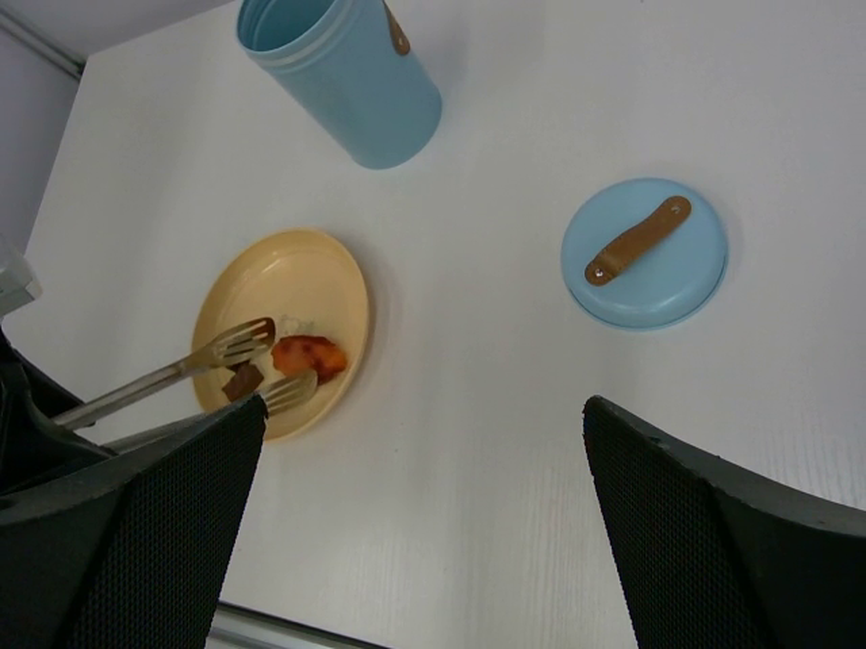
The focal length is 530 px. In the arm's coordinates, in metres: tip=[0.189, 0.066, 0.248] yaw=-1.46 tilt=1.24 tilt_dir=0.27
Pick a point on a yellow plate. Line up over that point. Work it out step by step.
Yellow plate: pixel (299, 277)
Spot straight below the gripper: (574, 466)
Offset right in the image ≈ -0.239 m
Offset up in the image ≈ 0.182 m
Image right, in the arm's axes = (cos(yaw), sin(yaw)) = (cos(-1.46), sin(-1.46)) = (0.111, -0.994)
Image up, in the arm's axes = (-sin(yaw), cos(yaw)) = (0.994, 0.111)
Move = offset right · image right + offset up · image up = -0.239 · (0.111, -0.994) + 0.182 · (0.994, 0.111) = (0.154, 0.258) m
New position = tip + move = (0.189, 0.066) + (0.154, 0.258) = (0.343, 0.324) m
Length of the move = √(0.154² + 0.258²) = 0.300 m
Lined up to begin with (within 0.02 m)? 0.300 ≥ 0.02, so no
